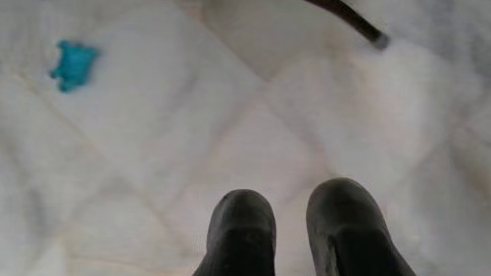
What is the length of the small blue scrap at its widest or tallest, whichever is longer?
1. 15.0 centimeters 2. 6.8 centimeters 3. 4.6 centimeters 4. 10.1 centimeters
4. 10.1 centimeters
